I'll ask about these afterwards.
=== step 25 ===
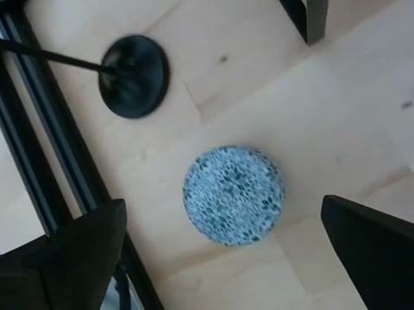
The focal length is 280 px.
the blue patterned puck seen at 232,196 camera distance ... 181mm.
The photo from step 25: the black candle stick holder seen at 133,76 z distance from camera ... 237mm.
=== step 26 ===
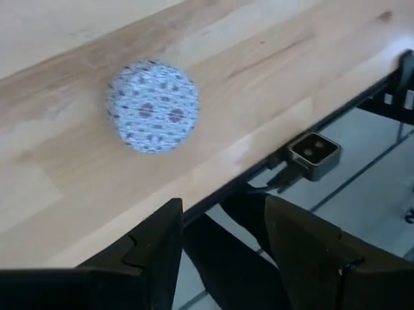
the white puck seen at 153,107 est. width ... 60mm.
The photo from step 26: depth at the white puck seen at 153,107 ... 176mm.
